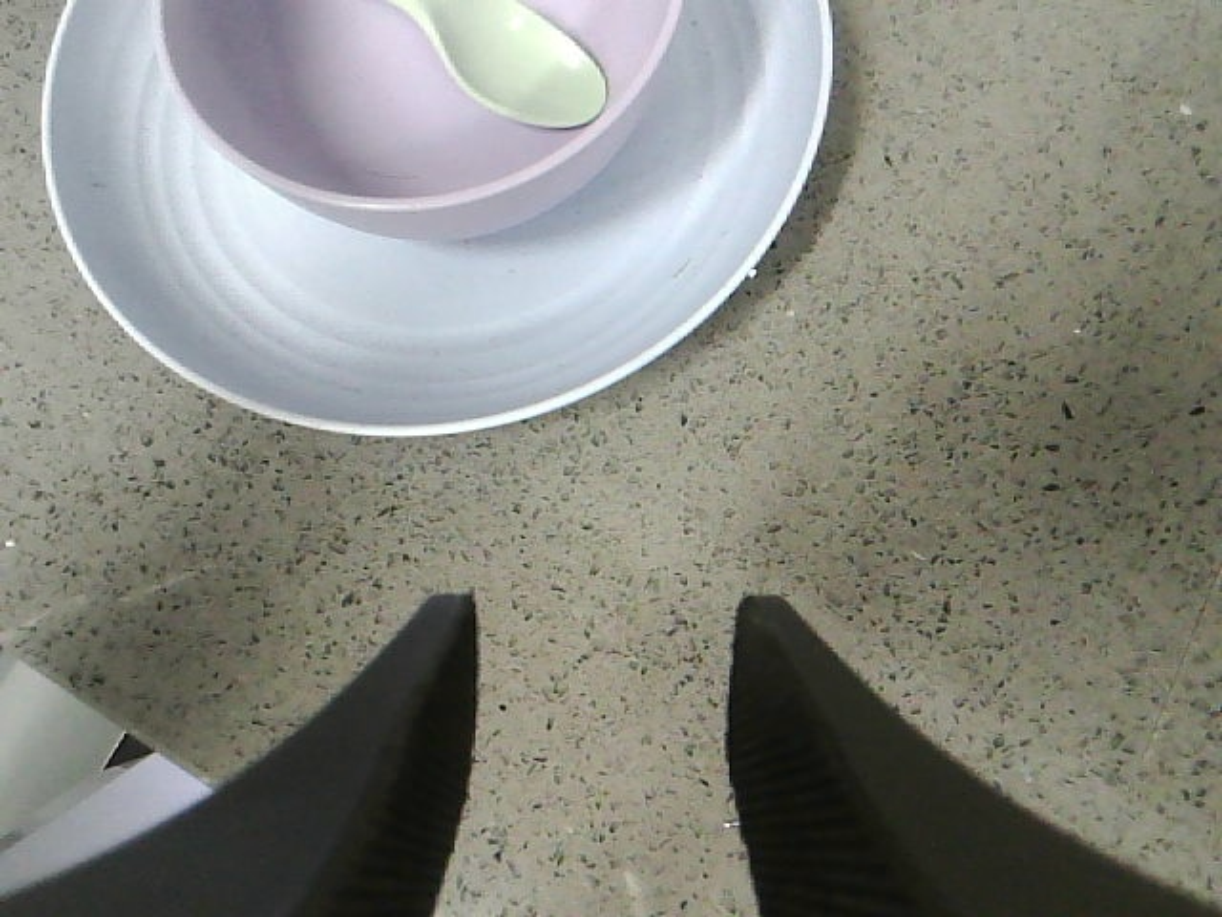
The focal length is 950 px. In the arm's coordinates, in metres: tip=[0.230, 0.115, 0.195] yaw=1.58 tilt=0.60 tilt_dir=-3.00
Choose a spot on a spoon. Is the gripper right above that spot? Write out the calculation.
Spoon: pixel (506, 56)
Going straight down, the gripper lands at: (643, 661)
Gap right in the image ~ -0.042 m
Gap up in the image ~ 0.170 m
Image right, in the arm's axes = (cos(yaw), sin(yaw)) = (cos(1.58), sin(1.58)) = (-0.009, 1.000)
Image up, in the arm's axes = (-sin(yaw), cos(yaw)) = (-1.000, -0.009)
Move = gap right * image right + gap up * image up = -0.042 * (-0.009, 1.000) + 0.170 * (-1.000, -0.009) = (-0.170, -0.044) m
Target = tip + move = (0.230, 0.115) + (-0.170, -0.044) = (0.060, 0.071) m
Distance to move = sqrt((-0.170)**2 + (-0.044)**2) = 0.176 m
Lined up (within 0.02 m)? 0.176 >= 0.02, so no
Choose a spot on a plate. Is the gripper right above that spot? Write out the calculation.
Plate: pixel (329, 325)
Going straight down, the gripper lands at: (643, 661)
Gap right in the image ~ -0.088 m
Gap up in the image ~ 0.089 m
Image right, in the arm's axes = (cos(yaw), sin(yaw)) = (cos(1.58), sin(1.58)) = (-0.009, 1.000)
Image up, in the arm's axes = (-sin(yaw), cos(yaw)) = (-1.000, -0.009)
Move = gap right * image right + gap up * image up = -0.088 * (-0.009, 1.000) + 0.089 * (-1.000, -0.009) = (-0.088, -0.089) m
Target = tip + move = (0.230, 0.115) + (-0.088, -0.089) = (0.142, 0.026) m
Distance to move = sqrt((-0.088)**2 + (-0.089)**2) = 0.125 m
Lined up (within 0.02 m)? 0.125 >= 0.02, so no
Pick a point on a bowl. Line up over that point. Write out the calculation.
Bowl: pixel (329, 96)
Going straight down, the gripper lands at: (643, 661)
Gap right in the image ~ -0.095 m
Gap up in the image ~ 0.160 m
Image right, in the arm's axes = (cos(yaw), sin(yaw)) = (cos(1.58), sin(1.58)) = (-0.009, 1.000)
Image up, in the arm's axes = (-sin(yaw), cos(yaw)) = (-1.000, -0.009)
Move = gap right * image right + gap up * image up = -0.095 * (-0.009, 1.000) + 0.160 * (-1.000, -0.009) = (-0.159, -0.096) m
Target = tip + move = (0.230, 0.115) + (-0.159, -0.096) = (0.071, 0.019) m
Distance to move = sqrt((-0.159)**2 + (-0.096)**2) = 0.186 m
Lined up before the move (within 0.02 m)? 0.186 >= 0.02, so no
